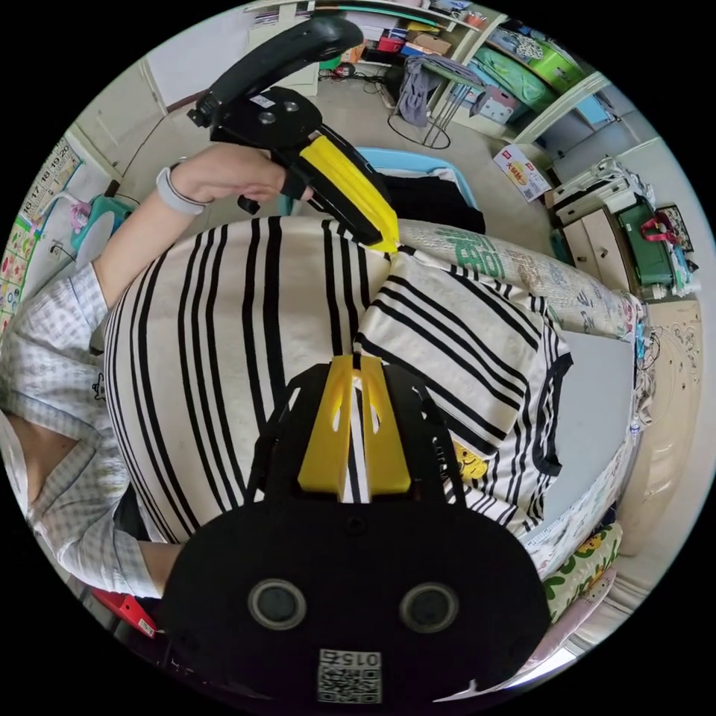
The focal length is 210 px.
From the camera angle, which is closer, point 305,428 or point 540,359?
point 305,428

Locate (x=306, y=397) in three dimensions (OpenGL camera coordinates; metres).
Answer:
(-0.022, -0.016, -0.088)

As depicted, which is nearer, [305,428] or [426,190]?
[305,428]

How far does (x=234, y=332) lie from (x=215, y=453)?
0.373 feet

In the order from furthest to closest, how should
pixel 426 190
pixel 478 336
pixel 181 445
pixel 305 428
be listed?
1. pixel 426 190
2. pixel 478 336
3. pixel 181 445
4. pixel 305 428

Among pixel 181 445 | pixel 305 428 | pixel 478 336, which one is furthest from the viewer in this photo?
pixel 478 336

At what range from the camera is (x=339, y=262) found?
190 millimetres

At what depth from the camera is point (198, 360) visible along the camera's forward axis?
156mm

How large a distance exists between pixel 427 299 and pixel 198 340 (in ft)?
0.716

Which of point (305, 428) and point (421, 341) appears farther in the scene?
point (421, 341)

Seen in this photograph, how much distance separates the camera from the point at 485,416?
0.626ft

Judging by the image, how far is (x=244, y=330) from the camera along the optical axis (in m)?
0.165

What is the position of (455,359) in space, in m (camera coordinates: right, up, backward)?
(0.096, 0.002, -0.194)

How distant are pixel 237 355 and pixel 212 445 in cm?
8.8

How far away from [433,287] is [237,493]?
11.02 inches

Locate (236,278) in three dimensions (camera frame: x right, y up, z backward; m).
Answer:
(-0.113, 0.077, -0.168)

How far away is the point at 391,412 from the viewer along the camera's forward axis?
82 mm

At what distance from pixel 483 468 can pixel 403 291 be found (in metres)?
0.225

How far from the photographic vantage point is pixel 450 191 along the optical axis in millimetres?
421

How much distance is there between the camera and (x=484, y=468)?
20.9cm

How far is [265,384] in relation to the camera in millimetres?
168

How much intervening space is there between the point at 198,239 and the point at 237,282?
0.081 metres

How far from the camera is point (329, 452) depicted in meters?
0.068
